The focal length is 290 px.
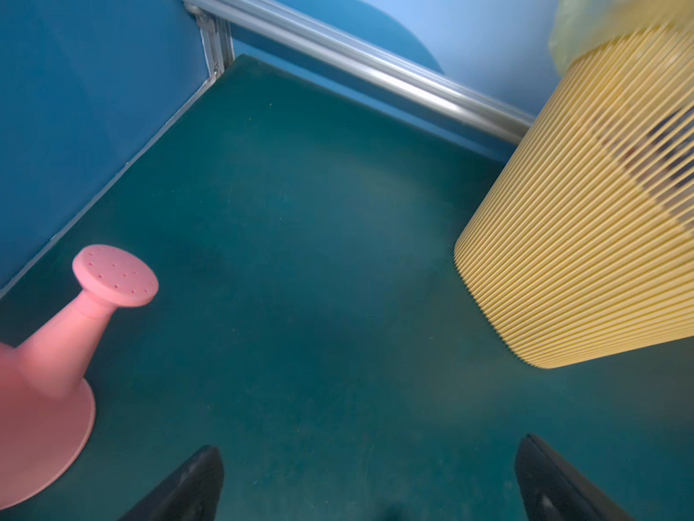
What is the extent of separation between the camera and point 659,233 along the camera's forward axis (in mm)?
179

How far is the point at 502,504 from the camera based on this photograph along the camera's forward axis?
0.248 metres

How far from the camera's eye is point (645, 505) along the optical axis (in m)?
0.268

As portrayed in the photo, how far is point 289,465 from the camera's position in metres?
0.238

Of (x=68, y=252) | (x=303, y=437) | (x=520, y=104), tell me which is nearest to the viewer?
(x=303, y=437)

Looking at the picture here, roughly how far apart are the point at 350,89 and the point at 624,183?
40.5 cm

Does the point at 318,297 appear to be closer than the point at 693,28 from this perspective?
No

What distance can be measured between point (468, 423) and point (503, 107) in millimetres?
388

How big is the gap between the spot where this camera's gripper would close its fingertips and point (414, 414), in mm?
214

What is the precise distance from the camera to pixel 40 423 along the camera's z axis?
196 mm

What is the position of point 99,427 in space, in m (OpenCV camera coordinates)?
(-0.193, 0.123, 0.232)

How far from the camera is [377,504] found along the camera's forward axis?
234mm

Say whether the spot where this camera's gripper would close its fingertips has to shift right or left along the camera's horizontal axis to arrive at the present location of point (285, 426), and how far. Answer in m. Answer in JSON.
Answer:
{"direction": "left", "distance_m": 0.059}

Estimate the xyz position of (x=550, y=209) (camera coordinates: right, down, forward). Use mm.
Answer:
(172, -39, 240)

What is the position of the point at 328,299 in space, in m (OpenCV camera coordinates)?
(-0.019, 0.042, 0.320)

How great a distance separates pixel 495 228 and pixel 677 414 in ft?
1.106

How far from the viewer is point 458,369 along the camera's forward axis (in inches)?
12.06

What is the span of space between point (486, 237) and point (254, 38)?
0.441m

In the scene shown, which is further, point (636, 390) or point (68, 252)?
point (636, 390)

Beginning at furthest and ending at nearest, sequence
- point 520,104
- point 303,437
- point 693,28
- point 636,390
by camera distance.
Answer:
point 520,104
point 636,390
point 303,437
point 693,28

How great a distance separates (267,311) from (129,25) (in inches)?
13.39

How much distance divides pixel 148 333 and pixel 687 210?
0.406m

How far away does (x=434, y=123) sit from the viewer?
1.599 feet

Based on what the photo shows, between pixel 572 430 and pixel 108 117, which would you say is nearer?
pixel 572 430

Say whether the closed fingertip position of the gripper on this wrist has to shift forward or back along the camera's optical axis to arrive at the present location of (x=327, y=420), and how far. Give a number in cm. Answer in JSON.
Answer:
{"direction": "forward", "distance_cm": 17.1}

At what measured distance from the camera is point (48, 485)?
0.208 meters

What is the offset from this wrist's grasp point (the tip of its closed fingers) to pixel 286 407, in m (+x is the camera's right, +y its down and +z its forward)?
(-0.059, 0.066, 0.171)
